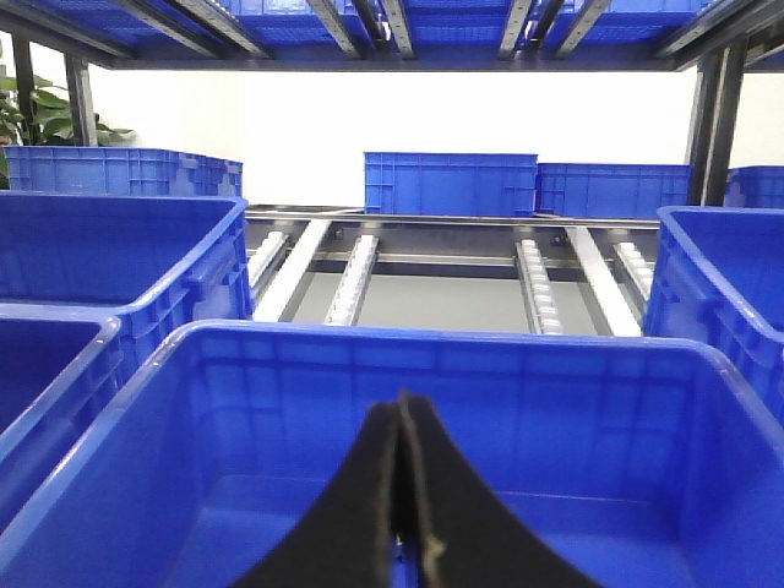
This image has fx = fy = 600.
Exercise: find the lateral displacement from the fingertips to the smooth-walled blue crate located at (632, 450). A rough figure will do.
0.20 m to the right.

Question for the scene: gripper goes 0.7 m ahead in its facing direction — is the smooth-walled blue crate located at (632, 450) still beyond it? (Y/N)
N.

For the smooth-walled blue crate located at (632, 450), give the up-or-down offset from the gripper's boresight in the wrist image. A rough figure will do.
0.23 m down.

